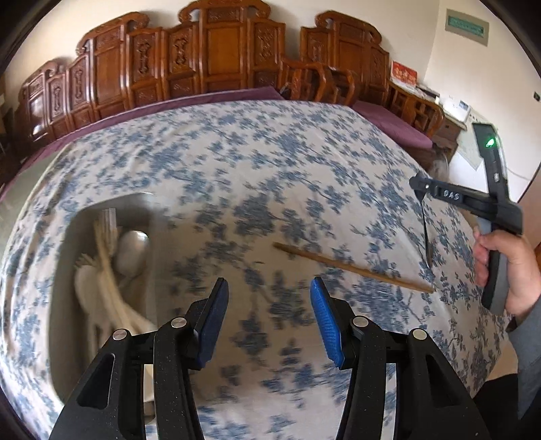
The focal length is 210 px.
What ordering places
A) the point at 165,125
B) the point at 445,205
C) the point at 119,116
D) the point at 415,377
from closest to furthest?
the point at 415,377
the point at 445,205
the point at 165,125
the point at 119,116

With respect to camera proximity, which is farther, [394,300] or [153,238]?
[153,238]

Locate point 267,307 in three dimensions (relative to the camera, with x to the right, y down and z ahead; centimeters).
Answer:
(-0.3, 7.0, 18.0)

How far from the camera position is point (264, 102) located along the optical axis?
52.5 centimetres

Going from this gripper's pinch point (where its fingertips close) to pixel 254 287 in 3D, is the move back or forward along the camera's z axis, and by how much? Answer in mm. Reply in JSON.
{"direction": "forward", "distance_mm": 61}

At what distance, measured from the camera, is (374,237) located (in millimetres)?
242

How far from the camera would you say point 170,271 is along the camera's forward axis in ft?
0.628

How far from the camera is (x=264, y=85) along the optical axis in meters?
0.998

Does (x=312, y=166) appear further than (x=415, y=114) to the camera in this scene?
No

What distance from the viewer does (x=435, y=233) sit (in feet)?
0.847

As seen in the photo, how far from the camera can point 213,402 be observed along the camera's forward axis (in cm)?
12.1

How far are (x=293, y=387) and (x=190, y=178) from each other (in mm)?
286

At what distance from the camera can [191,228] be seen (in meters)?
0.227

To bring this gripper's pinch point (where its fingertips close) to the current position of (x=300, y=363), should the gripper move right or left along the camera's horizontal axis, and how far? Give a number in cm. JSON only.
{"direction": "right", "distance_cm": 2.5}

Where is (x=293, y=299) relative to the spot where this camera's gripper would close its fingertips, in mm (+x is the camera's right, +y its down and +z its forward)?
(22, 30, 56)

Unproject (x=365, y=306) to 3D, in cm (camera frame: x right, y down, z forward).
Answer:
(9.6, 7.7, 18.5)

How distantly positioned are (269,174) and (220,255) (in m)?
0.149

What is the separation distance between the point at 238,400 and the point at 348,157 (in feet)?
1.316

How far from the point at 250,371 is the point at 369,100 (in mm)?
1601

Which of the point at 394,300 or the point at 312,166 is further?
the point at 312,166

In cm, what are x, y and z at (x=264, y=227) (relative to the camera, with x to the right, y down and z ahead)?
(-0.7, -0.4, 23.8)

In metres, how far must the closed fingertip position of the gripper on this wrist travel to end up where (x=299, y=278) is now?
0.078

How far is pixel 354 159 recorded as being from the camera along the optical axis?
1.174ft

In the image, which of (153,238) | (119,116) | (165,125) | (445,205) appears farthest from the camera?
(119,116)

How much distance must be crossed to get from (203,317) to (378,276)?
0.197 meters

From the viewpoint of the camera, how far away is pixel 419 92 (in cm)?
104.3

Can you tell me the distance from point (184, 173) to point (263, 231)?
15.9 centimetres
